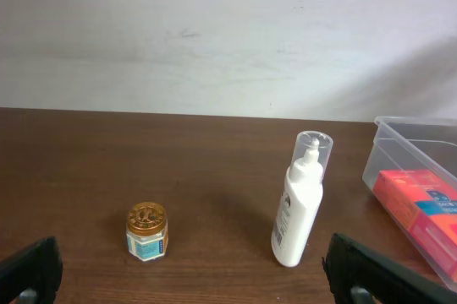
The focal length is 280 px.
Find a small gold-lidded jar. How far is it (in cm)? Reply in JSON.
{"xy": [147, 235], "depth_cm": 26.6}
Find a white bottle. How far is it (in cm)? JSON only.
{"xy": [303, 190], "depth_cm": 23.9}
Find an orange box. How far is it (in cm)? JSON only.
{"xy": [426, 205], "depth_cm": 29.9}
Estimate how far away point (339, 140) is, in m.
0.547
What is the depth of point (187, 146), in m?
0.508
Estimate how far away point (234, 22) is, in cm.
53.7
